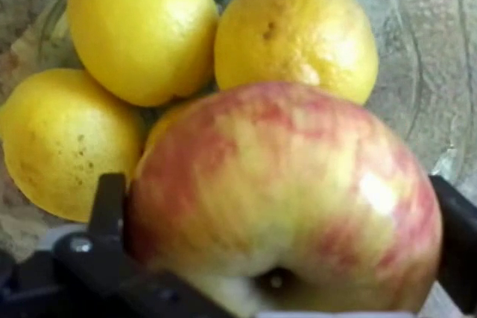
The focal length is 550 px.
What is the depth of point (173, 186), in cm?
12.7
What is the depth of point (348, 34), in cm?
17.5
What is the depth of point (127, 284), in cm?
9.7
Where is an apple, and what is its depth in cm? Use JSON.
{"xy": [282, 209], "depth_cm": 11.8}
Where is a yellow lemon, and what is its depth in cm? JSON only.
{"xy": [140, 4], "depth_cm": 19.5}
